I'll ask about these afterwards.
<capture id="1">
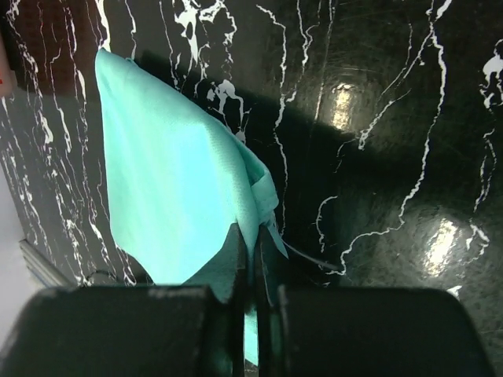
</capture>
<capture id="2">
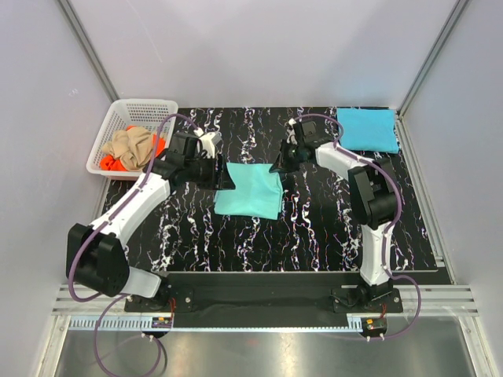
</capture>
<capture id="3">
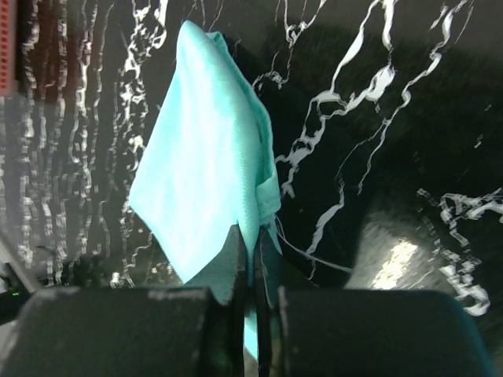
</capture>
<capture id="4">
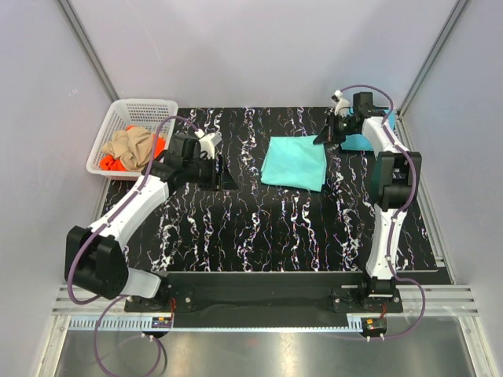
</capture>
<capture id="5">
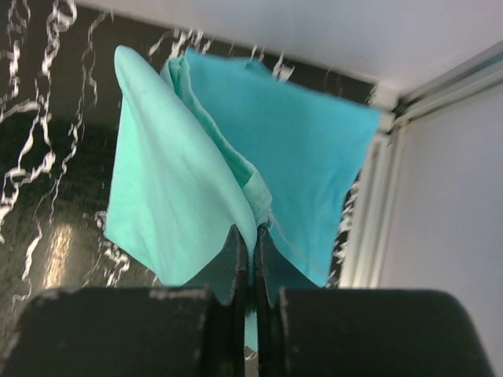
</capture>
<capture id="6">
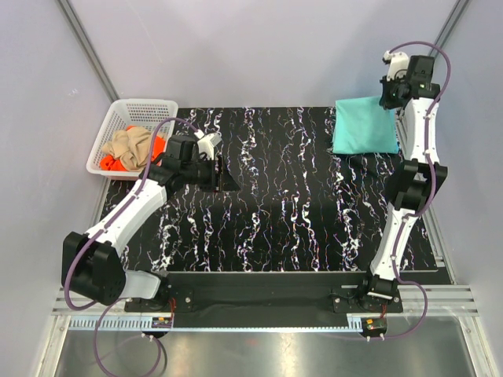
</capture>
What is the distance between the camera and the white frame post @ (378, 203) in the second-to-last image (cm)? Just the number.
38.7
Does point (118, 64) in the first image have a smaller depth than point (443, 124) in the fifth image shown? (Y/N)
Y
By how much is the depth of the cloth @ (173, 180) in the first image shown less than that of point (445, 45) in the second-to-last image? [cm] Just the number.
8.0
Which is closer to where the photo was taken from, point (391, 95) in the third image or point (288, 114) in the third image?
point (391, 95) in the third image
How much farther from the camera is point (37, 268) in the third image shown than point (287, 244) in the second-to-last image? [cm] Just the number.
25.3
